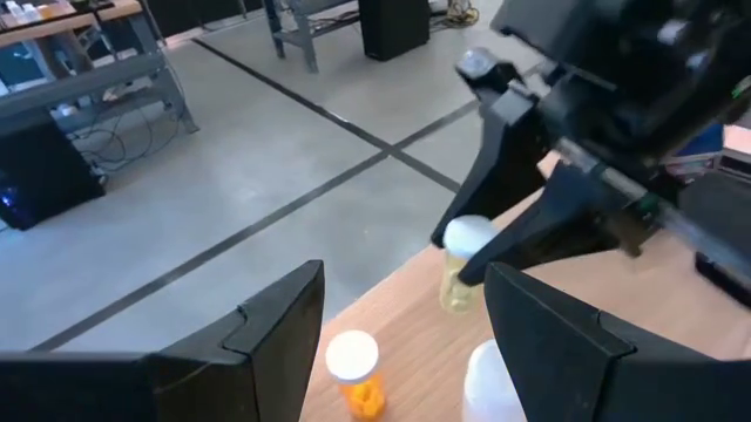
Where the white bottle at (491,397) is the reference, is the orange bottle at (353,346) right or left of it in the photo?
left
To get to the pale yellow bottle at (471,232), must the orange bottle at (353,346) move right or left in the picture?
right
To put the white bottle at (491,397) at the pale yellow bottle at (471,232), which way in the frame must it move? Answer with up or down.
up
